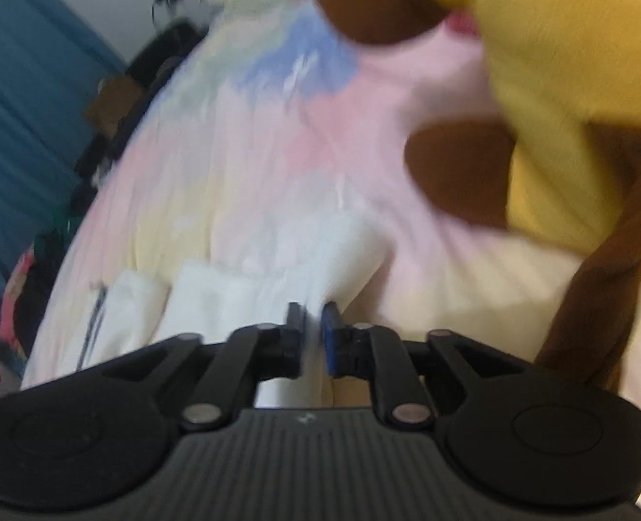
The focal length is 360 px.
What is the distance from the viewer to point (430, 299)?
0.204m

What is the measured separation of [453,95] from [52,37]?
7.075 ft

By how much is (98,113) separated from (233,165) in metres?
1.492

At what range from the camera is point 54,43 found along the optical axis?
127.4 centimetres

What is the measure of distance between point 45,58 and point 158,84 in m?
1.020

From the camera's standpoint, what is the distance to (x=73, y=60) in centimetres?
139.6

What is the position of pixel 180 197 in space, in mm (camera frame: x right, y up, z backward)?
(-185, 81, -443)

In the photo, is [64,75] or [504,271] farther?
[64,75]

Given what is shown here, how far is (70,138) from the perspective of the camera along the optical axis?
1464 millimetres

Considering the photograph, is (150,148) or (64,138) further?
(64,138)

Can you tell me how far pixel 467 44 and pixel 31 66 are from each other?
2067 mm

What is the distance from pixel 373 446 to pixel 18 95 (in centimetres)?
209.6

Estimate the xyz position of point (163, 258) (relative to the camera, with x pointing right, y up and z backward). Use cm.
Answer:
(-18.7, 0.0, -39.9)

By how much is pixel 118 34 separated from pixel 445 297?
6.987 ft

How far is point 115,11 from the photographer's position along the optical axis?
128.7 cm

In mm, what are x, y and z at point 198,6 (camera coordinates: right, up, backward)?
(-523, 1089, -1193)

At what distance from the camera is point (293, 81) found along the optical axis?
1.353 feet

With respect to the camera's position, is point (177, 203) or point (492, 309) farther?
point (177, 203)

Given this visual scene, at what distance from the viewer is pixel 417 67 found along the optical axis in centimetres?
29.1

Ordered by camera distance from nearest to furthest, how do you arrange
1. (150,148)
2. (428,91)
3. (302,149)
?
(428,91), (302,149), (150,148)

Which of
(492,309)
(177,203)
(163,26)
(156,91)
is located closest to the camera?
(492,309)

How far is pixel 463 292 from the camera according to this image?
193mm

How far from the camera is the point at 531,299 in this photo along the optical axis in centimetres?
16.8
